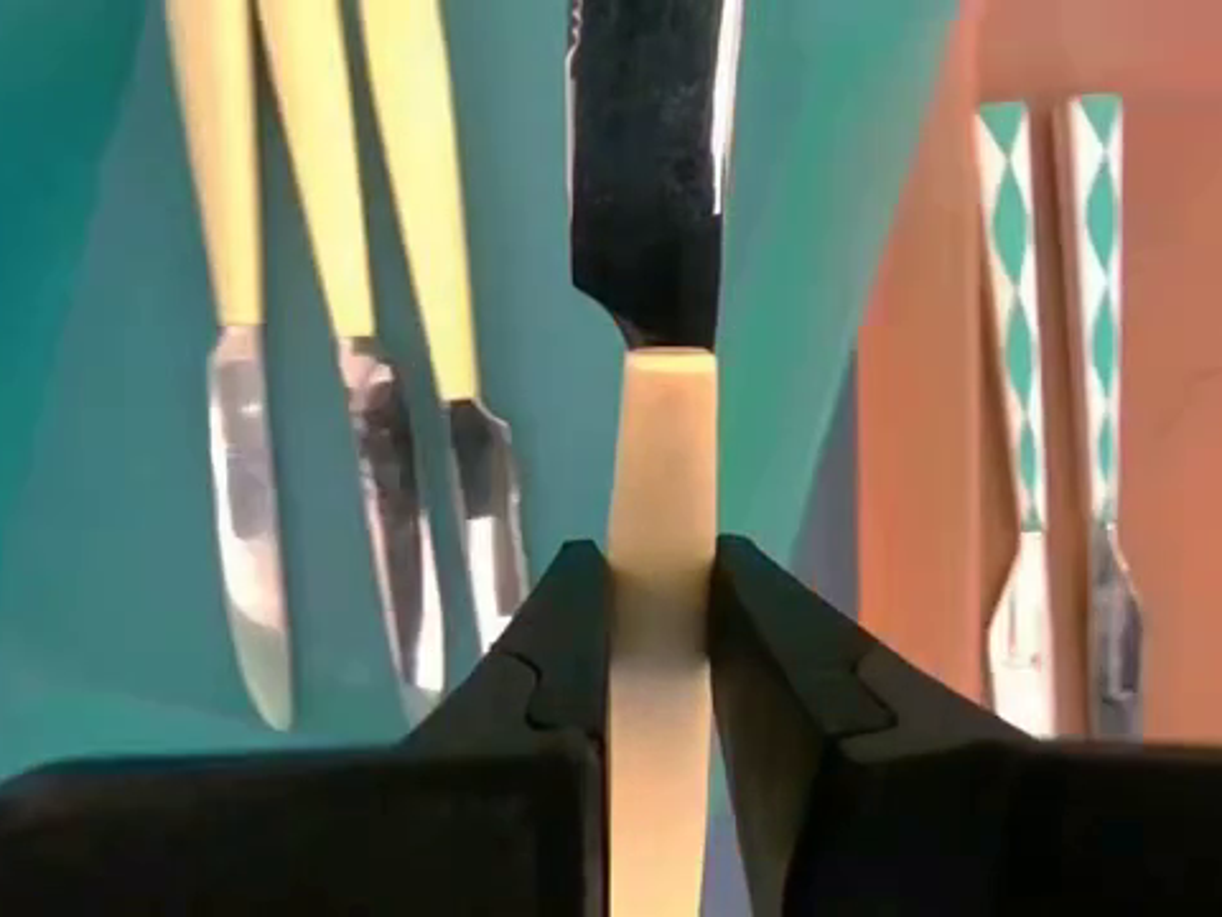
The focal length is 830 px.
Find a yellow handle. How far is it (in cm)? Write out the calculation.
Location: (406, 49)
Edge pixels: (397, 202), (460, 192)
Size in pixels = sqrt((460 - 397)^2 + (202 - 192)^2) = 64 px
Physical size: about 1.6 cm
Distance = focal length * physical size / size in pixels = 830 * 1.6 / 64 = 20.8 cm
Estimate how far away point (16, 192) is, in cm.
20.0
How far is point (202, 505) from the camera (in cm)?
21.9
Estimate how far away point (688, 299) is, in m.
0.096
